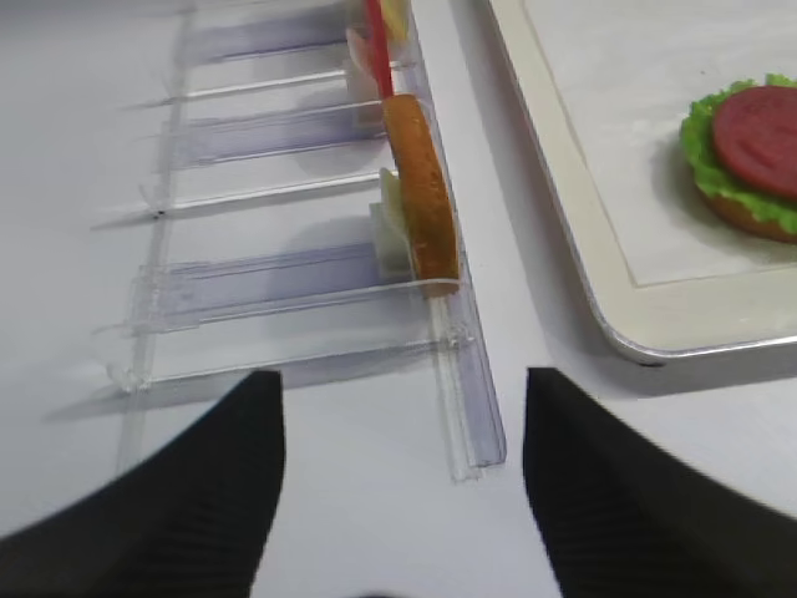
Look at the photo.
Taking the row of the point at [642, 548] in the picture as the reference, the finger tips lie above it.
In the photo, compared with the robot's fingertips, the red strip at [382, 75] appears higher.
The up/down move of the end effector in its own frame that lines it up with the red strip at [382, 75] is 4.6 cm up.
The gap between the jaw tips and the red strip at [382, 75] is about 26.9 cm.
